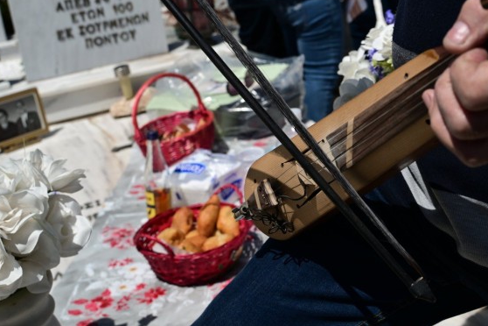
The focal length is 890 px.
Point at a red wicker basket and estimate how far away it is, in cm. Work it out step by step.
Location: (190, 262)
Endpoints: (138, 251), (243, 246)
Size in pixels = sqrt((243 - 138)**2 + (251 - 246)**2) = 105 px
Actual size ~ 17.6 cm
Distance = focal length * actual size / size in pixels = 890 * 17.6 / 105 = 149.2 cm
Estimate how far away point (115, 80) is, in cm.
261.9
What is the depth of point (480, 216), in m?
0.916
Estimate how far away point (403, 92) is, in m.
0.859
